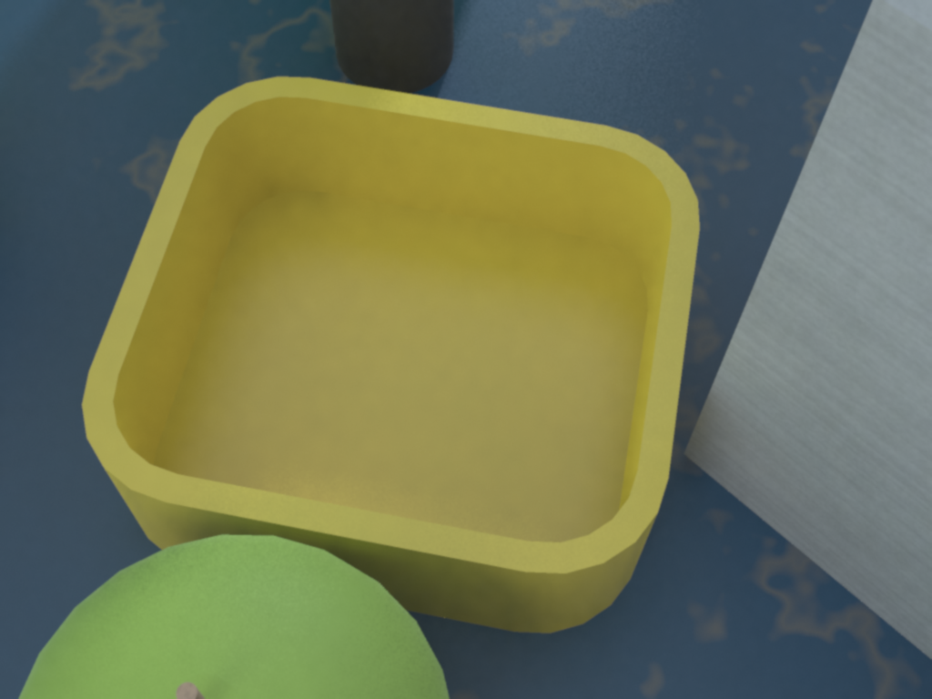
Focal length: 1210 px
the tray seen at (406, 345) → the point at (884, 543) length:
9.7 cm
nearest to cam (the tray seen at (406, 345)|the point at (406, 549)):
The point at (406, 549)
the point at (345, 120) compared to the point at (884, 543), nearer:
The point at (884, 543)
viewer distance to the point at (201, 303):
24.2 cm
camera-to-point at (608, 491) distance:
22.7 cm
